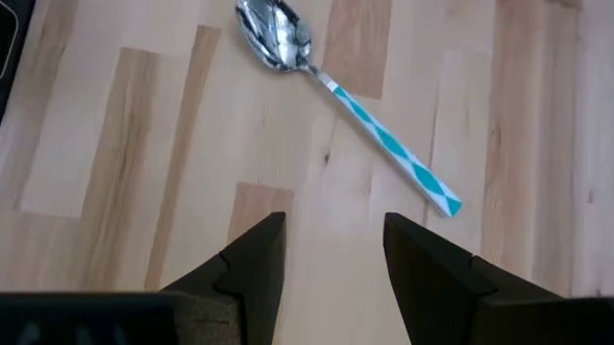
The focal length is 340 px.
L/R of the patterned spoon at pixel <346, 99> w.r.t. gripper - right
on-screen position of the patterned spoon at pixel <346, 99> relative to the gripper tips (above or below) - above
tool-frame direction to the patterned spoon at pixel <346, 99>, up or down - up
